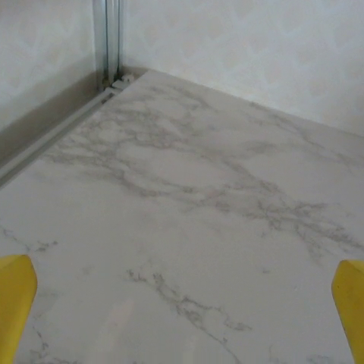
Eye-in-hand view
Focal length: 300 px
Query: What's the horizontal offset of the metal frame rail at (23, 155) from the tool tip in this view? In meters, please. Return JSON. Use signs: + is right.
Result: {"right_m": -0.178}
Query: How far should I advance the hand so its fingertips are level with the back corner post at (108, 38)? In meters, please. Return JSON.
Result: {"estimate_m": 0.425}
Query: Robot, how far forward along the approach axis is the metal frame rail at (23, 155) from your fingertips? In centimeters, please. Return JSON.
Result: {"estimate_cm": 22.2}
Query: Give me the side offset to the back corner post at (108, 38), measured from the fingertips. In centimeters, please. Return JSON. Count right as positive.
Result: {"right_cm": -11.9}
